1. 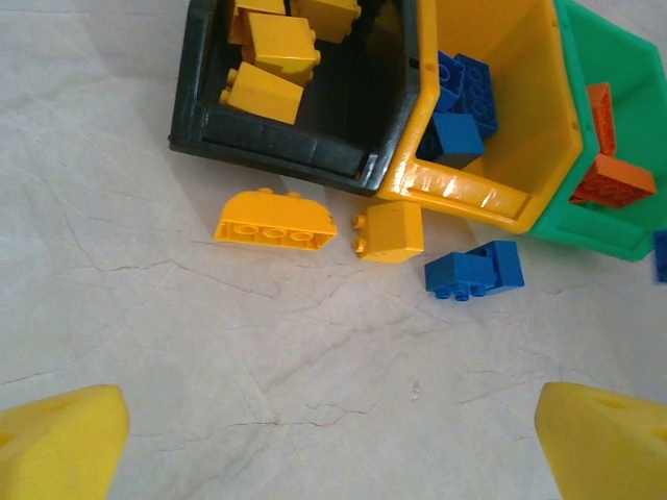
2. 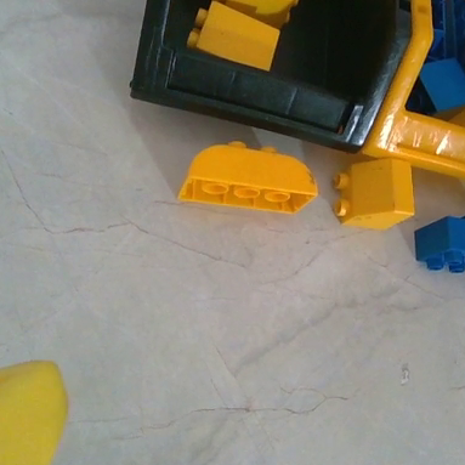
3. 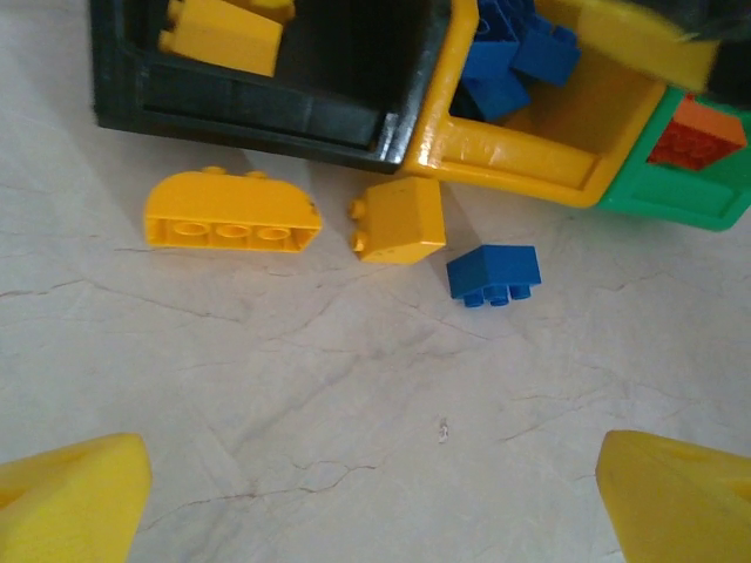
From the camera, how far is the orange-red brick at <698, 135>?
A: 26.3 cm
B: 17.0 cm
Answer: A: 26.3 cm
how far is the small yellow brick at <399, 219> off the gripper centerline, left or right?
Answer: 1.3 cm right
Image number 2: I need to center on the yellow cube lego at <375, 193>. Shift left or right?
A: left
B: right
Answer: B: right
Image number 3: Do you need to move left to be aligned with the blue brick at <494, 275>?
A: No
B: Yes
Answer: A: No
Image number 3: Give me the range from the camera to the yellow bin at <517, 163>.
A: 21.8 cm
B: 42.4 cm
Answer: A: 21.8 cm
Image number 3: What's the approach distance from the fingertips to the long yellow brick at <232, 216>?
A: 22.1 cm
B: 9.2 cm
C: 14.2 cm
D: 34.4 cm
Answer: B: 9.2 cm
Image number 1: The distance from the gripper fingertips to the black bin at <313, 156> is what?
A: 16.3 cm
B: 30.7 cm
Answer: A: 16.3 cm
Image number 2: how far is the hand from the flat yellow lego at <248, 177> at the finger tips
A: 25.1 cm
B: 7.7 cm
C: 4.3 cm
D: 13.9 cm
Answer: D: 13.9 cm
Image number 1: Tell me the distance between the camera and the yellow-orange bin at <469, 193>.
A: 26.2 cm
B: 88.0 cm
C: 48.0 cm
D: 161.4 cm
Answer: A: 26.2 cm
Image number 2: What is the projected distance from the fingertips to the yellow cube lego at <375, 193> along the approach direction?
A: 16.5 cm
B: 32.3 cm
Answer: A: 16.5 cm
